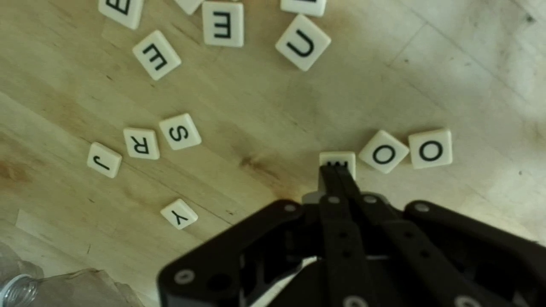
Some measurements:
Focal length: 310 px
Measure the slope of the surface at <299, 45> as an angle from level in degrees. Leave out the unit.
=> 1
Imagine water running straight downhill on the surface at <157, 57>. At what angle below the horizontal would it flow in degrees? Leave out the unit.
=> 1
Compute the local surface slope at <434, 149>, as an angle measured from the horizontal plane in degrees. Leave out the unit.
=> 3
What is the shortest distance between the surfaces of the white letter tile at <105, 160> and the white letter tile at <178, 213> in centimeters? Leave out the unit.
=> 3.6
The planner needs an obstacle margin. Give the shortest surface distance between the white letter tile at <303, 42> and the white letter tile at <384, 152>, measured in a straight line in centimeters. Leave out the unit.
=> 4.9
